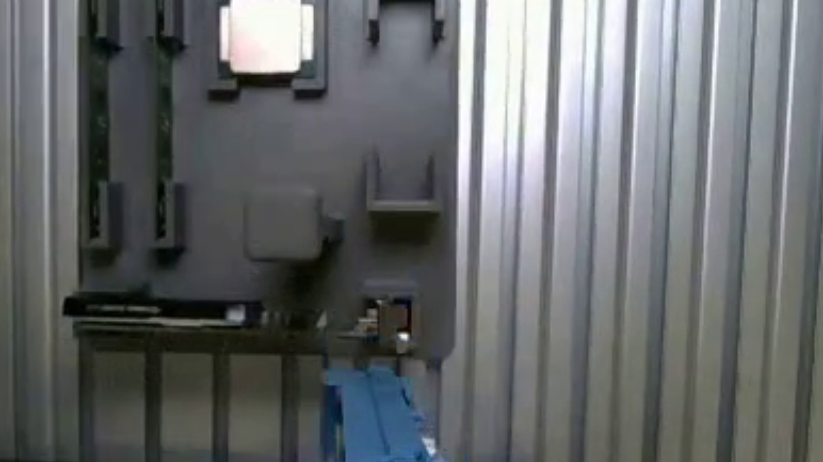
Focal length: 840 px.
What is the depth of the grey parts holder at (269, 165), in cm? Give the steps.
Real size ≈ 20.1 cm
Edges: (82, 141), (455, 157)
Apparent size = √((455 − 82)² + (157 − 141)²) = 373 px
Distance from the camera = focal length × real size / apparent size = 840 × 20.1 / 373 = 45.3 cm
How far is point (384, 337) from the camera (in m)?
0.405
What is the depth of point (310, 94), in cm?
45.4
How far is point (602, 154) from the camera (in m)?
0.452
